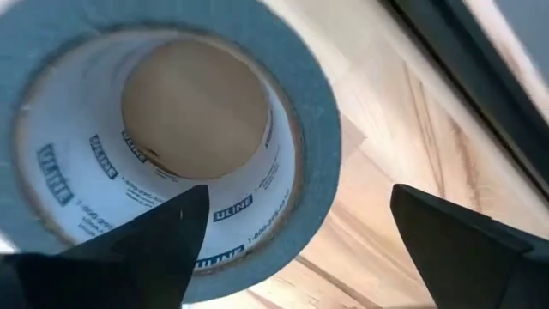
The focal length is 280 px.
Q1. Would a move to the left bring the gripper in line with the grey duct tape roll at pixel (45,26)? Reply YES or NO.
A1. YES

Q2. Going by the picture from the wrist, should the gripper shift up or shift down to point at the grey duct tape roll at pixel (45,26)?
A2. up

